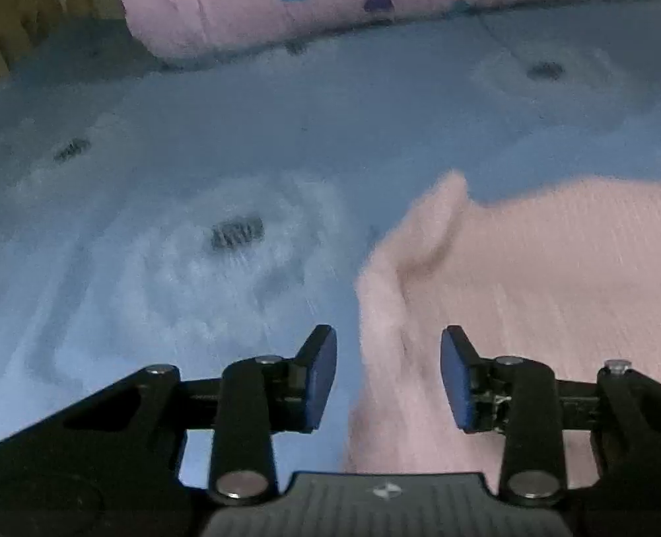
- camera depth of the blue bedsheet at [193, 152]: 48.2 centimeters
- dist the pale pink knitted garment at [655, 284] to the blue bedsheet at [193, 152]: 42.8 centimeters
- camera range to the spot at pixel [57, 182]: 52.1 centimeters
